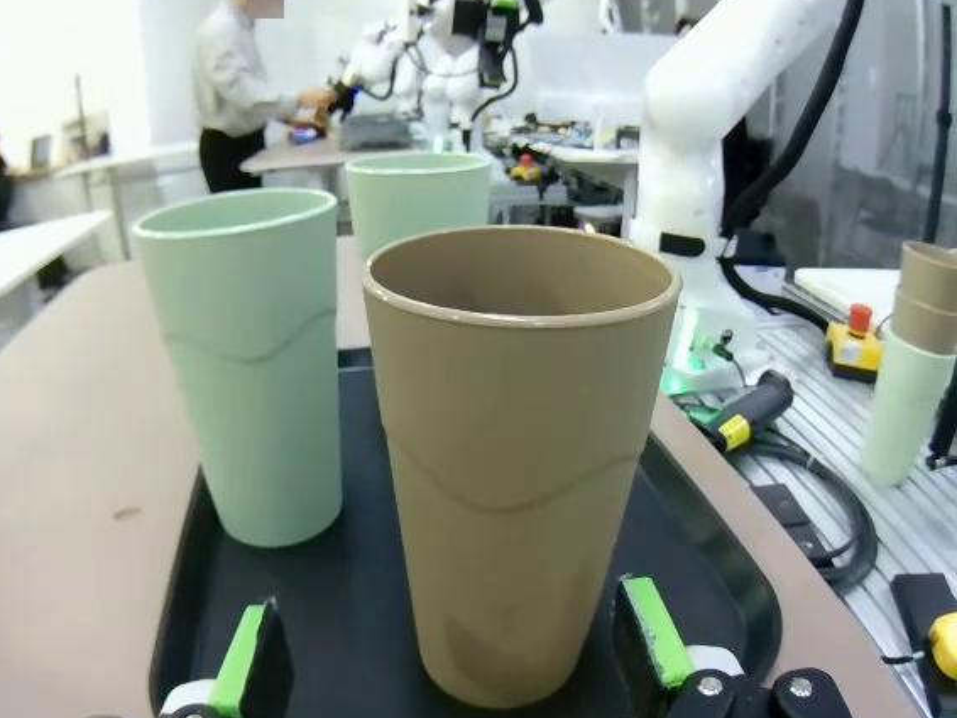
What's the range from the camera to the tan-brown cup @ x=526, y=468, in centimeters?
Approximately 14.5 centimeters.
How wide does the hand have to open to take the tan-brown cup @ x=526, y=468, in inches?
Approximately 2.8 inches.
